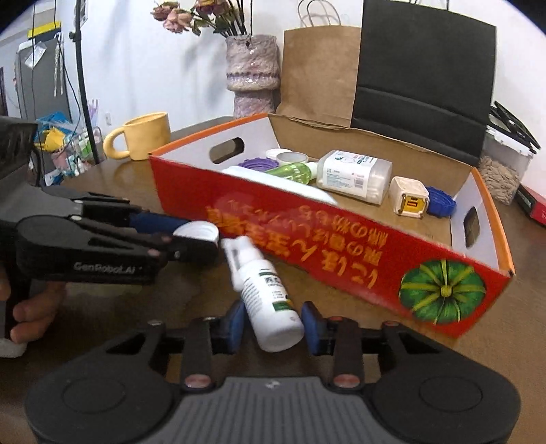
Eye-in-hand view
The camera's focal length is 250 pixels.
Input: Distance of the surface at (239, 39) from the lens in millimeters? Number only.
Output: 437
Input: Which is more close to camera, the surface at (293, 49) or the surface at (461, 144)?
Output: surface at (461, 144)
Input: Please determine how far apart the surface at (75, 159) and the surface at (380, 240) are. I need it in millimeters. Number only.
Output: 2014
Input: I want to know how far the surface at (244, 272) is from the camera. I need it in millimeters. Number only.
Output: 156
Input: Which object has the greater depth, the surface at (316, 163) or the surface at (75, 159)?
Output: surface at (75, 159)
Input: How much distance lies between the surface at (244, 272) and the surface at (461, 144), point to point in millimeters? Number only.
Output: 432
